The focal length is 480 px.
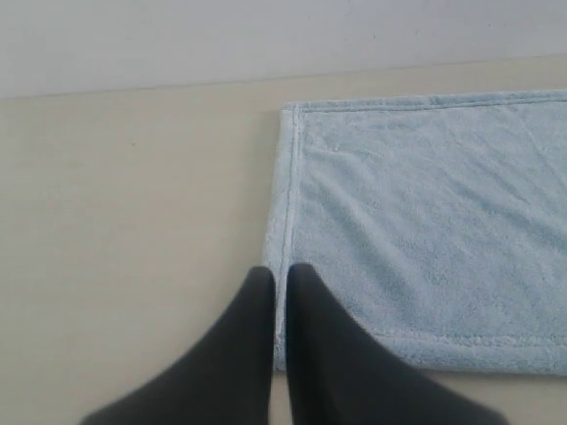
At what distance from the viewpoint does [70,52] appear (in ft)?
2.170

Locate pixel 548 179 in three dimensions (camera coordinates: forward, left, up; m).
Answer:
(0.429, -0.233, 0.030)

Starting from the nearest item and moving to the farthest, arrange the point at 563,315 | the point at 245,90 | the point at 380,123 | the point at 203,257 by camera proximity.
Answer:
the point at 563,315
the point at 203,257
the point at 380,123
the point at 245,90

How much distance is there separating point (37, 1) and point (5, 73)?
5.12 inches

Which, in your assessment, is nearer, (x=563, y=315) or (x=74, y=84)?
(x=563, y=315)

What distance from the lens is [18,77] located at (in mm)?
690

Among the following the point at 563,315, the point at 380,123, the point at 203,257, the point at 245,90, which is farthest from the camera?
the point at 245,90

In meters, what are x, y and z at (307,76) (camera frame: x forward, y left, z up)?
(0.673, -0.034, 0.192)

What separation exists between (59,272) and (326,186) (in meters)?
0.241

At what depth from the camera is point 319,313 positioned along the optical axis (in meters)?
0.091

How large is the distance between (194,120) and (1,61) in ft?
1.014

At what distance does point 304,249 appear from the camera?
1.273 ft

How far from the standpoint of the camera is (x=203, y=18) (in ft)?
2.046

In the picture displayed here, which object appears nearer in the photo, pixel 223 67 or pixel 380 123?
pixel 380 123

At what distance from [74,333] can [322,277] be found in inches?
7.14

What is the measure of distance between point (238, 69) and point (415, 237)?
0.397 m

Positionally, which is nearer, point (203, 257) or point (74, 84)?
point (203, 257)

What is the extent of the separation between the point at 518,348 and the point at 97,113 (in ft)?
1.862

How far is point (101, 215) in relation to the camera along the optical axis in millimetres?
458

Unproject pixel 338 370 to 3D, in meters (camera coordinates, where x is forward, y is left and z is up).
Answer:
(0.071, -0.008, -0.023)

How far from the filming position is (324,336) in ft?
0.271

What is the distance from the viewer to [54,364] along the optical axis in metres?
0.326

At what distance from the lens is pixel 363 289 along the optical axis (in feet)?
1.145
